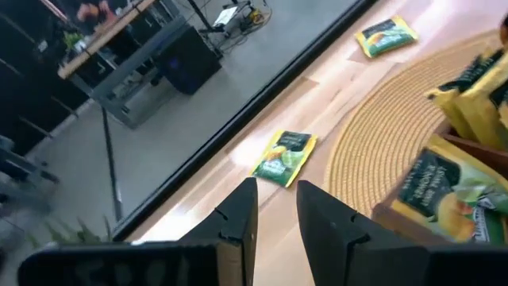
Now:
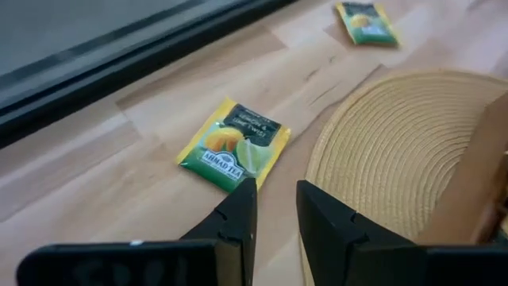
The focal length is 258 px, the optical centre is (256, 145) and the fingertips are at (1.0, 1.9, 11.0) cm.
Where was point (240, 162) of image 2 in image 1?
[284, 163]
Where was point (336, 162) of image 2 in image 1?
[350, 147]
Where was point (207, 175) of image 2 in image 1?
[265, 175]
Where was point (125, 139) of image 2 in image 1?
[228, 168]
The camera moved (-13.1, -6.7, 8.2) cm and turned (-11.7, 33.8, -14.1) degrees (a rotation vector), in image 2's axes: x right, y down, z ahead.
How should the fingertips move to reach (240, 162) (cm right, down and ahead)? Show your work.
Same point in image 1: (284, 163)
Lens distortion: small
With the camera's turn undone = (284, 163) rotated by (11.7, -33.8, 14.1) degrees = (123, 94)
Disparity in x = 123 - 240 = -117 px
Pixels from centre = 123 - 256 = -133 px
Depth = (focal length × move right - pixels from centre × move ahead) / disparity = (258 × (-13.1) - (-133) × 8.2) / (-117) = (-3379.8 - (-1090.6)) / (-117) = -2289.2 / (-117) = 19.6 cm
Right of the camera = (x - centre x) × depth / focal length = (240 - 256) × 19.6 / 258 = -1.2 cm
Down from the camera = (y - centre y) × depth / focal length = (162 - 145) × 19.6 / 258 = 1.3 cm
Offset = (right, down, depth) - fingertips = (-1.2, 1.3, 19.6) - (1.0, 1.9, 11.0) = (-2.2, -0.6, 8.6) cm
If I closed now, would that point be between the fingertips? no
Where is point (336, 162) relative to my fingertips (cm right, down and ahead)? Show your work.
Same point in image 1: (350, 147)
Lens distortion: small
With the camera's turn undone = (350, 147) rotated by (11.7, -33.8, 14.1) degrees = (197, 97)
Disparity in x = 197 - 336 = -139 px
Pixels from centre = 197 - 256 = -59 px
Depth = (focal length × move right - pixels from centre × move ahead) / disparity = (258 × (-13.1) - (-59) × 8.2) / (-139) = (-3379.8 - (-483.8)) / (-139) = -2896 / (-139) = 20.8 cm
Right of the camera = (x - centre x) × depth / focal length = (336 - 256) × 20.8 / 258 = 6.4 cm
Down from the camera = (y - centre y) × depth / focal length = (162 - 145) × 20.8 / 258 = 1.4 cm
Offset = (right, down, depth) - fingertips = (6.4, 1.4, 20.8) - (1.0, 1.9, 11.0) = (5.4, -0.5, 9.8) cm
If I closed now, would that point be between the fingertips? no
